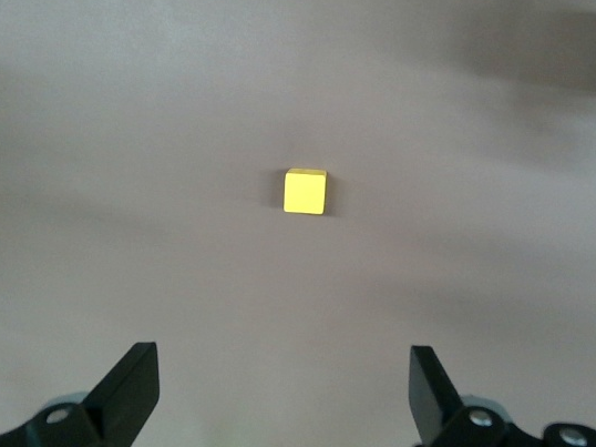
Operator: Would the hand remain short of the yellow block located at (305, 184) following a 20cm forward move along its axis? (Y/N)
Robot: Y
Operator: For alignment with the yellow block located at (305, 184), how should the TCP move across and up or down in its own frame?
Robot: 0.1cm right, 3.6cm up
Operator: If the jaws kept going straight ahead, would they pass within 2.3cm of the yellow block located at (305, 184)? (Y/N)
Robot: N
